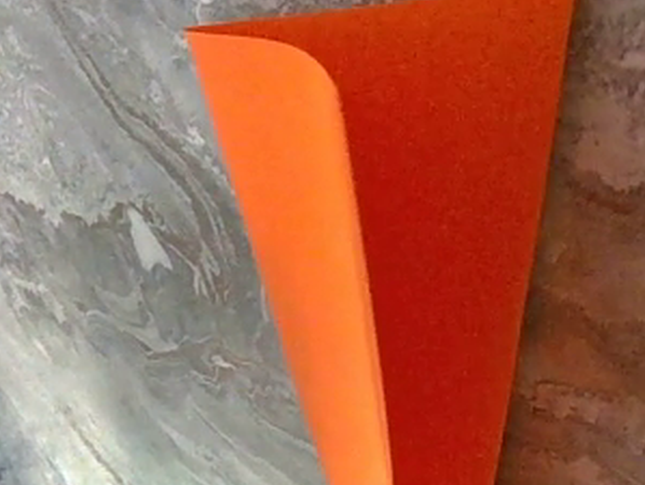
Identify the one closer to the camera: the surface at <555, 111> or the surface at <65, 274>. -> surface at <555, 111>
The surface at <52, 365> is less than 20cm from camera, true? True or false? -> False
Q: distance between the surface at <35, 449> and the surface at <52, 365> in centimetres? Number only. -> 19.7
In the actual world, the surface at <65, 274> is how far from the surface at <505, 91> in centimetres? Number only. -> 24.7
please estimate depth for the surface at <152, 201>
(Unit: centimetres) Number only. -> 20.8
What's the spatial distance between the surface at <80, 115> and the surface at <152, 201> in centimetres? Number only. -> 3.6
